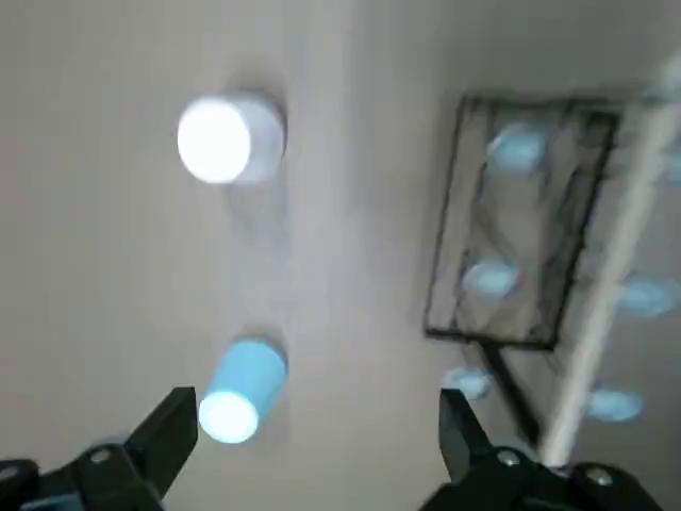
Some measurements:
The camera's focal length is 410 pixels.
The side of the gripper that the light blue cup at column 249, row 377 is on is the left.
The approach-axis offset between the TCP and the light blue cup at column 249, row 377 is 238 millimeters.
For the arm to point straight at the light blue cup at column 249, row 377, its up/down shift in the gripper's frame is 94 millimeters down.
